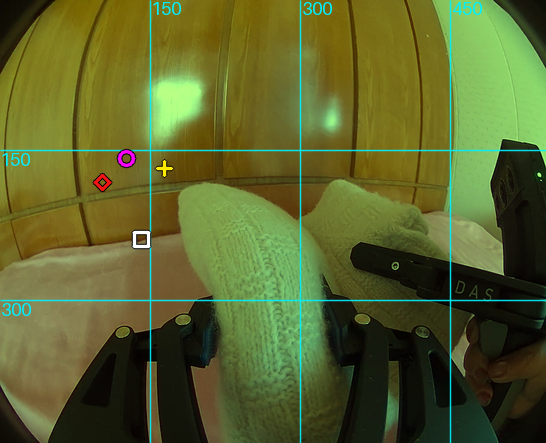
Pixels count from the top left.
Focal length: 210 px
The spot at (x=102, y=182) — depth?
Maybe 37.1 cm.

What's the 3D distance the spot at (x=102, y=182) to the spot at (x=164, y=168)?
About 17.2 cm.

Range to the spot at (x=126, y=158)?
About 37.8 cm from the camera.

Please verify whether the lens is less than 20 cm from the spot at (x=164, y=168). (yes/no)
No.

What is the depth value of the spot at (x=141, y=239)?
Maybe 45.9 cm.

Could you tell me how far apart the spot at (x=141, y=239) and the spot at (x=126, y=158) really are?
Straight line: 20.5 cm.

